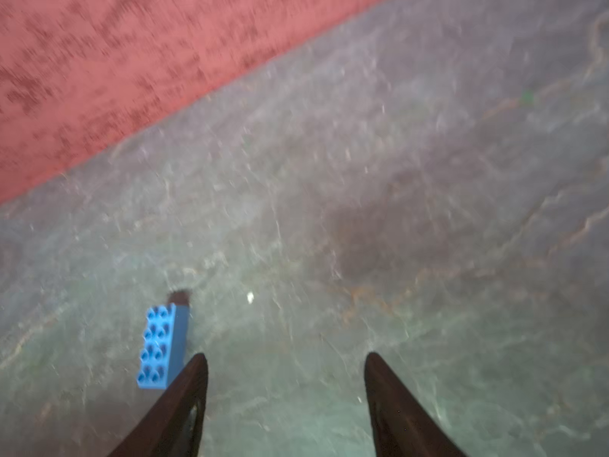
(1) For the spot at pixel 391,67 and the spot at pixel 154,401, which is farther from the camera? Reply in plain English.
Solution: The spot at pixel 391,67 is further away.
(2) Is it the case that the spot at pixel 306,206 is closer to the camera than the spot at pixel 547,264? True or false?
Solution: false
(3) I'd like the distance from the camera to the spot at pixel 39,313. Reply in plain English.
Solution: It's 32.0 cm away.
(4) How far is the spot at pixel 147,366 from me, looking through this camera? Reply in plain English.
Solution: Around 22.1 cm.
